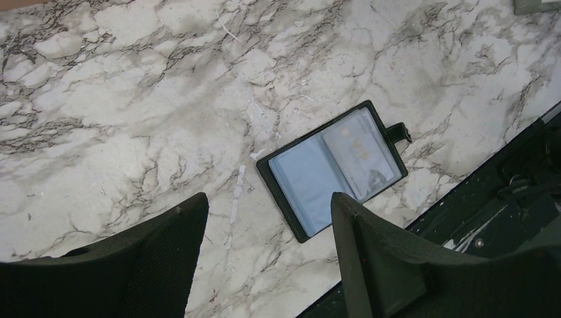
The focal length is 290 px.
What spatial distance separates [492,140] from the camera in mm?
386

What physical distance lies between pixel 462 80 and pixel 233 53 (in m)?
0.299

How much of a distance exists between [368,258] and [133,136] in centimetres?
26.9

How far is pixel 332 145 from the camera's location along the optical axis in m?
0.322

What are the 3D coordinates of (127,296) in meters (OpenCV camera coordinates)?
(-0.039, 0.033, 0.071)

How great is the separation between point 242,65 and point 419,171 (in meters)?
0.249

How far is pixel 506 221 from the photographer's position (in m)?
0.383

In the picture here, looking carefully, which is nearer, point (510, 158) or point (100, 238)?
point (100, 238)

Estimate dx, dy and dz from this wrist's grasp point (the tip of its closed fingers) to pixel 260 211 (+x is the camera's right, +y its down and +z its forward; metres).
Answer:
(-0.017, 0.035, 0.163)

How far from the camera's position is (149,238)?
0.085 metres

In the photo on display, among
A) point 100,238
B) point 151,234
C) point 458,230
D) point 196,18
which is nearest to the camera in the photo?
point 151,234

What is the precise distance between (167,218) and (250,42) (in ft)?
0.851

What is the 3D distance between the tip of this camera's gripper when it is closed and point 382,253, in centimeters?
8.0

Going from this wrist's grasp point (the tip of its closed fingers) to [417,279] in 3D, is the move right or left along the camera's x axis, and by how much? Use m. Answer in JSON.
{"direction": "right", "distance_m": 0.034}

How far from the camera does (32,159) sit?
26.4cm

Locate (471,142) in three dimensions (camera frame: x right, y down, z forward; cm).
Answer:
(25.0, -2.7, 37.8)

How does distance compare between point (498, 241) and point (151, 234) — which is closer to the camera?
point (151, 234)

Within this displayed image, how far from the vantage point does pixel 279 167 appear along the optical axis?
30.8 cm

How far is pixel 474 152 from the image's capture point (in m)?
0.378

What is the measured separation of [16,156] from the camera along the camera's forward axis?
26.1 centimetres

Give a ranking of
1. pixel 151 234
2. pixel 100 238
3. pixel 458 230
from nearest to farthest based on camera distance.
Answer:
pixel 151 234 < pixel 100 238 < pixel 458 230

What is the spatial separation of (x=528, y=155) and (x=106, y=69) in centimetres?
52.8

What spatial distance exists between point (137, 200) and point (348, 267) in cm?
24.1

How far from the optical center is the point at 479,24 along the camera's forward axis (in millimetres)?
386

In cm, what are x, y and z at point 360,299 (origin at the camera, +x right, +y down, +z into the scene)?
(2.7, 4.7, 9.9)

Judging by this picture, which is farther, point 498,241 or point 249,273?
point 498,241

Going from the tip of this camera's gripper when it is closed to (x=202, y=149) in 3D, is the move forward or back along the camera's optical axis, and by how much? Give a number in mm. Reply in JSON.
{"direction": "forward", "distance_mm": 150}
